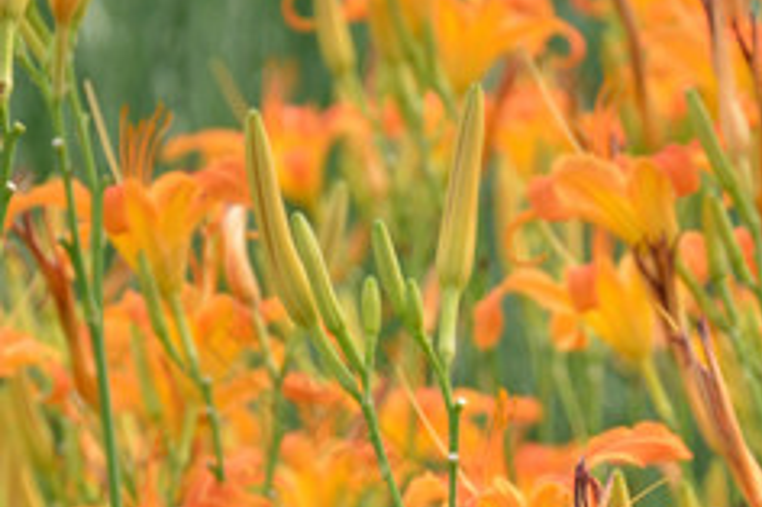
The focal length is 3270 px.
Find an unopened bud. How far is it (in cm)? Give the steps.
Position in the image: (276, 227)
Opposite edges: (253, 108), (301, 327)
Size in pixels = sqrt((301 - 253)^2 + (327 - 108)^2) = 224 px
True size ≈ 7.3 cm
Depth = focal length * true size / size in pixels = 3270 * 7.3 / 224 = 106.6 cm
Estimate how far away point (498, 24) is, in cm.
157.5
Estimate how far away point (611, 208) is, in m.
1.24
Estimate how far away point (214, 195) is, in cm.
128.7
